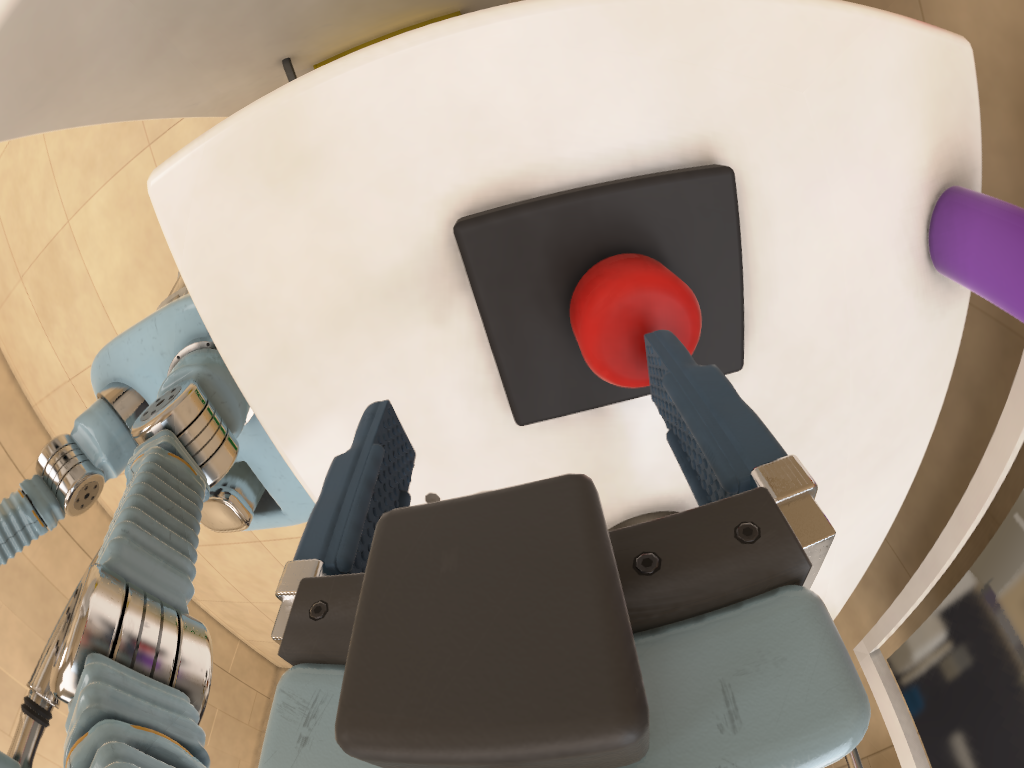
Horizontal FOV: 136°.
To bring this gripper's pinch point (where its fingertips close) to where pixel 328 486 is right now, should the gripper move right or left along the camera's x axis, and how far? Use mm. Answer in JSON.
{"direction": "left", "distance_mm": 59}

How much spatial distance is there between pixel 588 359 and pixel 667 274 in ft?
0.15

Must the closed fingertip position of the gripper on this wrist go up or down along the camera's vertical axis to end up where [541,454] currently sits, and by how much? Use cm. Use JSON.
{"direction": "down", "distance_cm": 3.8}

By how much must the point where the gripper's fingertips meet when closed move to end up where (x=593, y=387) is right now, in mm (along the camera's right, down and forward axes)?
(37, -3, 55)

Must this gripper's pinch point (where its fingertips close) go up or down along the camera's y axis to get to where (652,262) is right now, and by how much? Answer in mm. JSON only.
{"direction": "up", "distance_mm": 54}

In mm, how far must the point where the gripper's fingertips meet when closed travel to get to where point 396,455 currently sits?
50

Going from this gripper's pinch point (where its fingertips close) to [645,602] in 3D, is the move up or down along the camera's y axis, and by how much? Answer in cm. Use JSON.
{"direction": "down", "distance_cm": 2.8}

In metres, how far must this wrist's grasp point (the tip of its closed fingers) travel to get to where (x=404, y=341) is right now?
0.09

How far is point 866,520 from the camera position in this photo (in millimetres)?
335

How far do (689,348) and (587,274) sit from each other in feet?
0.17

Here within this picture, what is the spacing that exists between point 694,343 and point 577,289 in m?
0.05

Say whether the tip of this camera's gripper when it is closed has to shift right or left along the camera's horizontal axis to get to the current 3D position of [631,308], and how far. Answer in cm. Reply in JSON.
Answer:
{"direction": "right", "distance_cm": 4.0}

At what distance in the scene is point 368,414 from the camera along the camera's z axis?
14.8cm

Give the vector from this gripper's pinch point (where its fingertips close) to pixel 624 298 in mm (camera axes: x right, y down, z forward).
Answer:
(37, -36, -6)

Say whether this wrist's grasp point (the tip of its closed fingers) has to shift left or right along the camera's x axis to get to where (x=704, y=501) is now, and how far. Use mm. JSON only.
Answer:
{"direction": "right", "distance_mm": 49}

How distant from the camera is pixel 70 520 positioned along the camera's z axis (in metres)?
1.28

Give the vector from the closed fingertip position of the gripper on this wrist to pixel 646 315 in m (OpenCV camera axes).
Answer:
(0.047, -0.031, -0.003)

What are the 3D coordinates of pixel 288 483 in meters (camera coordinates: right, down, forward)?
(-0.406, 0.181, 0.696)

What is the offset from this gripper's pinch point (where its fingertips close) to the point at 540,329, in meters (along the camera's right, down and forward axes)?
(0.009, -0.030, 0.038)

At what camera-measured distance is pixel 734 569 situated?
0.06m
